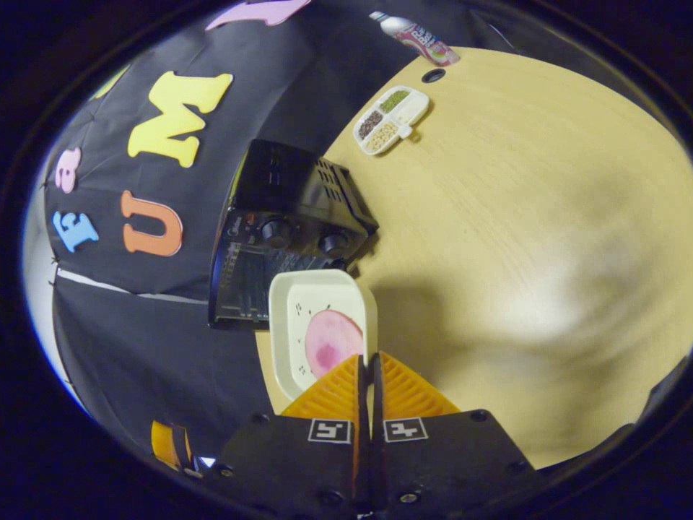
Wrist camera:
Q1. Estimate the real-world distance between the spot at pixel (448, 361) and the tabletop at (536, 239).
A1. about 15.9 cm

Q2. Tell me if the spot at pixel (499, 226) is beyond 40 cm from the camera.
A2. no

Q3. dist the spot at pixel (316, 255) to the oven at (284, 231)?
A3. about 7.3 cm

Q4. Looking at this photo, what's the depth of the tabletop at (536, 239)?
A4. about 14.6 cm

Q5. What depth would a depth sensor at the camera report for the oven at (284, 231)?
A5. about 23.5 cm

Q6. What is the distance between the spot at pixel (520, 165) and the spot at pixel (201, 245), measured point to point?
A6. about 97.1 cm

